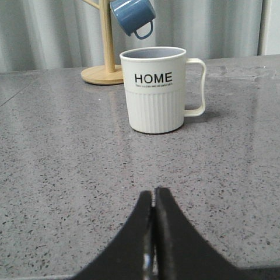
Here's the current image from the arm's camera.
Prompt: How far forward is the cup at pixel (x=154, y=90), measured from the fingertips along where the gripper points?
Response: That'd be 22.6 cm.

